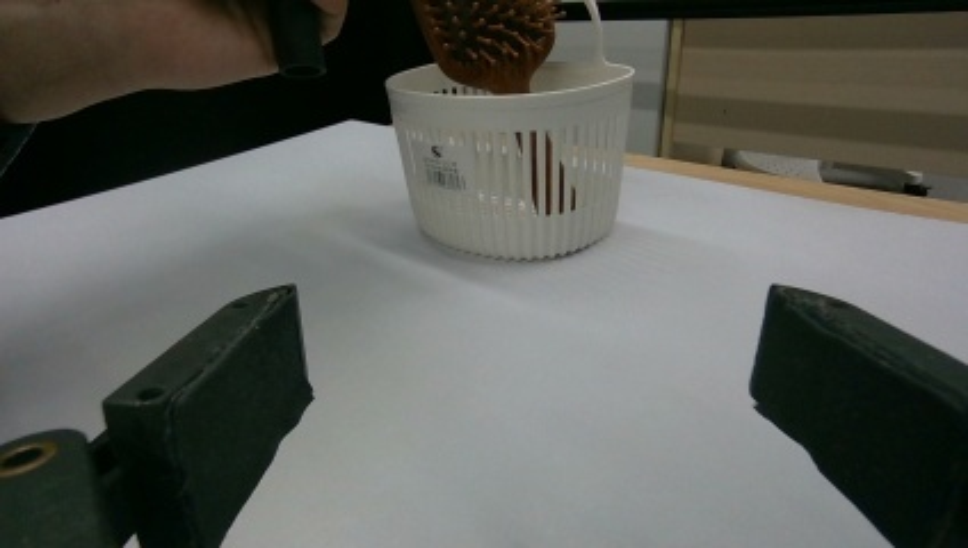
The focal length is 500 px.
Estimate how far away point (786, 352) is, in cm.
8.4
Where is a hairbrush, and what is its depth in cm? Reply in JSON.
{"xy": [485, 39], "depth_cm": 29.4}
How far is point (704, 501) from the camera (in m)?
0.162
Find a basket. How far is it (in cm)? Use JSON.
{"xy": [514, 172], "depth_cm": 27.7}
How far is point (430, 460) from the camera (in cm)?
18.5
